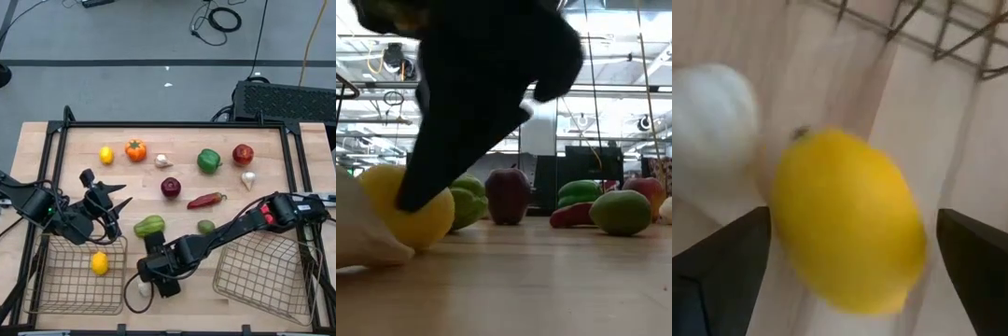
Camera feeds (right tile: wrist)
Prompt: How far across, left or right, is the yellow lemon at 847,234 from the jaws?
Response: 5 mm to the left

